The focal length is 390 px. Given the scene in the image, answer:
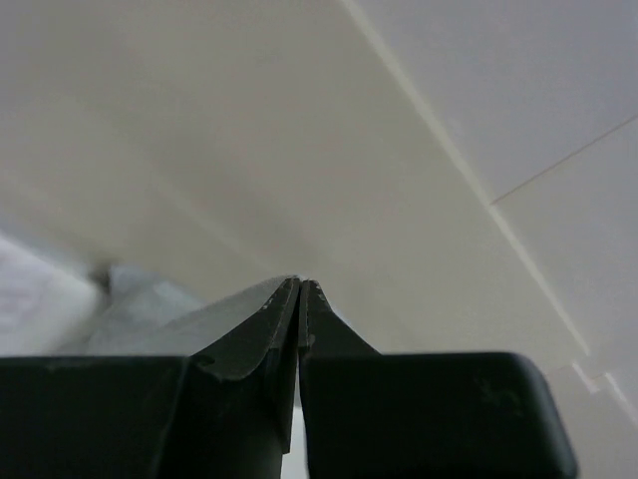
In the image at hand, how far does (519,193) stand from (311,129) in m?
0.330

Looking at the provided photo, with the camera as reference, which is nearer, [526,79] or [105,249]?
[526,79]

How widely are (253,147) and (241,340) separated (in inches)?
17.95

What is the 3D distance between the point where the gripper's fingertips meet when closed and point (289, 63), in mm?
376

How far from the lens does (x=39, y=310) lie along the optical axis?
51.5 centimetres

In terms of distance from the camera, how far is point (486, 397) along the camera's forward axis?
31 millimetres

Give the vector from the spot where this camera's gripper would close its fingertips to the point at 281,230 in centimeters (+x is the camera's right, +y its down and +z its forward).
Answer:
(-4.2, -4.0, 45.2)

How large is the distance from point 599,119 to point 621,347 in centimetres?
59.0

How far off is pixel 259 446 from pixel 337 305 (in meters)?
0.658

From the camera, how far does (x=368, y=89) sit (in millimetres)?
470

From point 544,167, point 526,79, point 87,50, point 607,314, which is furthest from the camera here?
point 607,314

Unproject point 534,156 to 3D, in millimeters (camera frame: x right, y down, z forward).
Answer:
(313, -124, 540)

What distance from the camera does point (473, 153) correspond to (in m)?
0.533

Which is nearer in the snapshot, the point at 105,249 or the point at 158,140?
the point at 158,140

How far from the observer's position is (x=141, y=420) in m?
0.030

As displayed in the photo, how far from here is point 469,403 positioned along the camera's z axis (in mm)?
31

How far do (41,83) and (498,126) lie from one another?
571mm

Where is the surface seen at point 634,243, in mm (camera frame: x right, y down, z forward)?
(544, -2, 648)

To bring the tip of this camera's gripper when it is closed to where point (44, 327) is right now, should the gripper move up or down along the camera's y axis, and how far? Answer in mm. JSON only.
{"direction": "down", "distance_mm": 93}

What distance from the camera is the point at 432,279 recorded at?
683mm

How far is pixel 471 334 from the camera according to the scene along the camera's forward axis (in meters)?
0.789

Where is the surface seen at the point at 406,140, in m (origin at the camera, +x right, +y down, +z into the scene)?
(0.125, -0.138, 0.513)

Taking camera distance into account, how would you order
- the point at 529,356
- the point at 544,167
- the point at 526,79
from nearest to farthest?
1. the point at 526,79
2. the point at 544,167
3. the point at 529,356

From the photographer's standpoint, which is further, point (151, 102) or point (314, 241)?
point (314, 241)

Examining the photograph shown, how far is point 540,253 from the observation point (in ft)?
2.157

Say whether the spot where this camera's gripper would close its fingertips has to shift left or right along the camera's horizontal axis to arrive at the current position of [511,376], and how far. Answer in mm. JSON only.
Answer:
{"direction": "right", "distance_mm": 22}

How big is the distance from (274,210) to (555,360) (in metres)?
0.736
